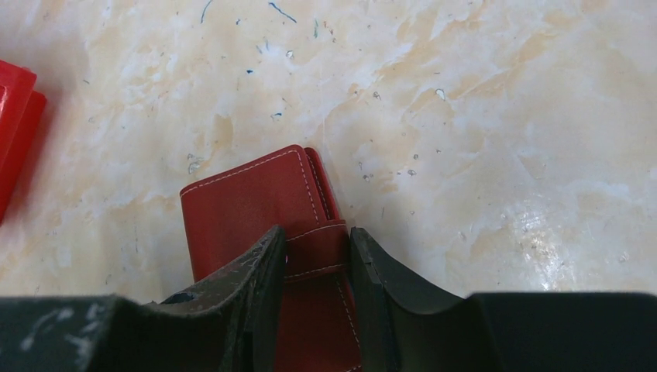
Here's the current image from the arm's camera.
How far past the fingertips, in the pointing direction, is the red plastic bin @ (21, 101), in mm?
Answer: 99
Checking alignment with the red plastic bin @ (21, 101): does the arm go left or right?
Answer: left
